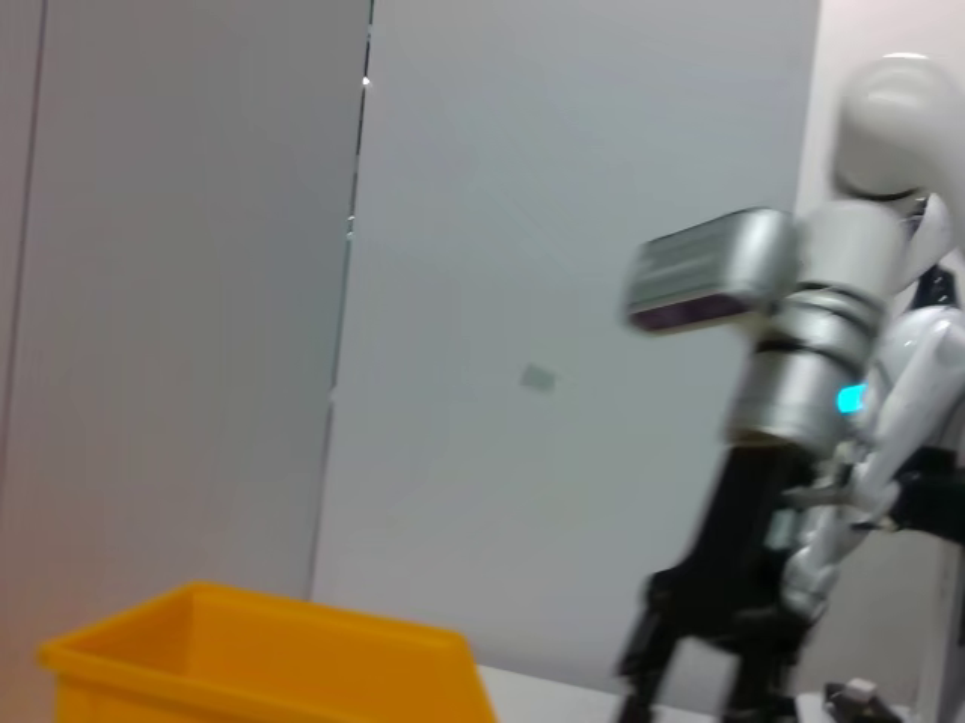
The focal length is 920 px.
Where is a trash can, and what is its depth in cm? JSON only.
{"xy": [258, 657], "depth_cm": 57.3}
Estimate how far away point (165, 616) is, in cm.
55.6
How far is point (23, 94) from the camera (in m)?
0.48
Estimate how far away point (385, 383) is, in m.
0.88
